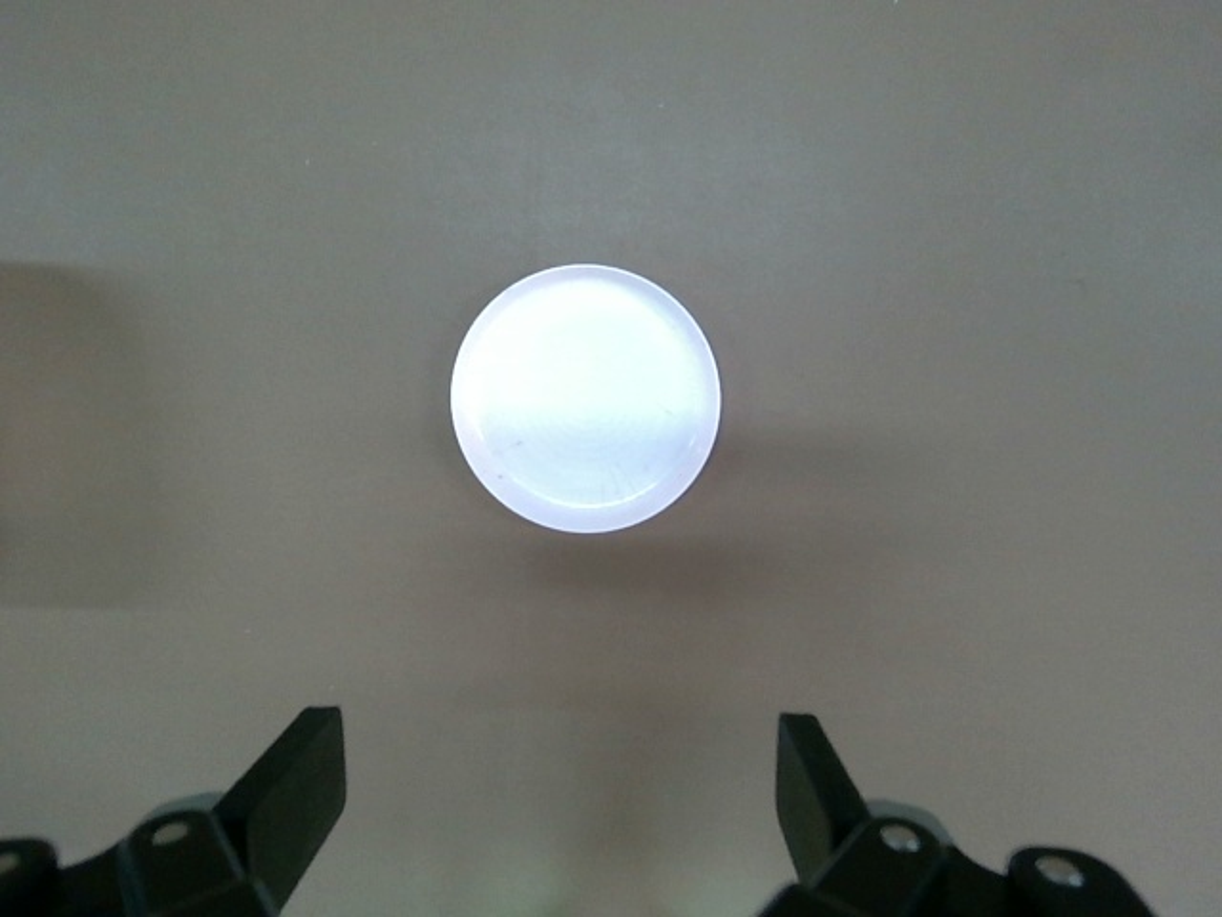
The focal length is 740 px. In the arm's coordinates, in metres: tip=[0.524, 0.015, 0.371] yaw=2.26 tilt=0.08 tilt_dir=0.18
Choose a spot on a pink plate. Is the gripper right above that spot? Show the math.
Pink plate: pixel (587, 400)
Going straight down, the gripper lands at: (615, 450)
Offset right in the image ≈ -0.019 m
Offset up in the image ≈ 0.035 m
Image right, in the arm's axes = (cos(yaw), sin(yaw)) = (cos(2.26), sin(2.26)) = (-0.636, 0.772)
Image up, in the arm's axes = (-sin(yaw), cos(yaw)) = (-0.772, -0.636)
Move = offset right × image right + offset up × image up = -0.019 × (-0.636, 0.772) + 0.035 × (-0.772, -0.636) = (-0.015, -0.037) m
Goal = tip + move = (0.524, 0.015) + (-0.015, -0.037) = (0.509, -0.022) m
Distance to move = √((-0.015)² + (-0.037)²) = 0.040 m
Lined up (within 0.02 m)? 0.040 ≥ 0.02, so no
